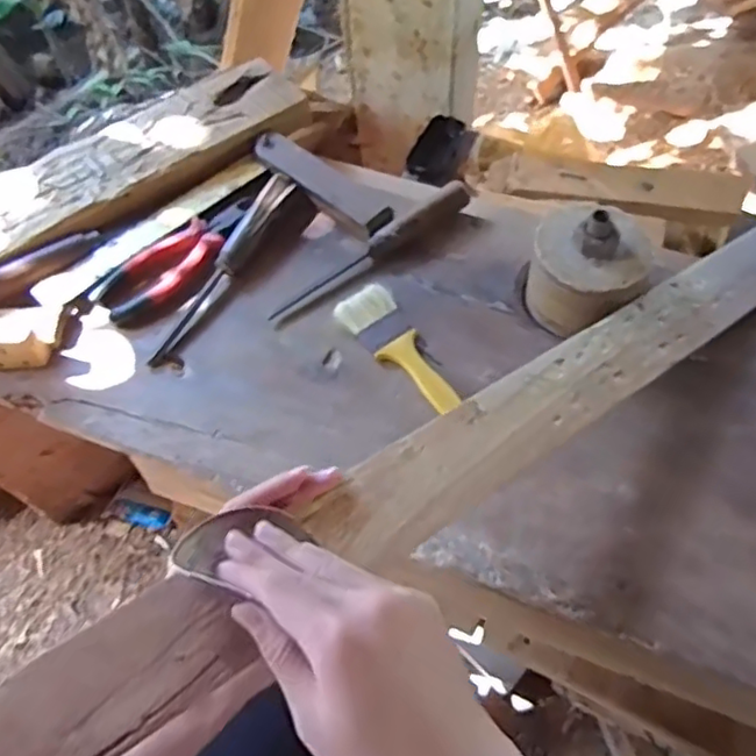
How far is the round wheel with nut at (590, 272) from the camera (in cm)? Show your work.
Endpoints: (526, 270), (653, 270)
Actual span: about 11.4 cm
Apparent span = 653 - 526 = 127 px
Focal length: about 680 px
Depth = focal length * actual span / apparent span = 680 * 11.4 / 127 = 61.0 cm
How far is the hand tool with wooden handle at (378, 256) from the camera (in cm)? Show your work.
Endpoints: (273, 325), (468, 189)
Actual span: about 23.7 cm
Apparent span = sqrt((468 - 273)^2 + (325 - 189)^2) = 238 px
Depth = focal length * actual span / apparent span = 680 * 23.7 / 238 = 67.7 cm
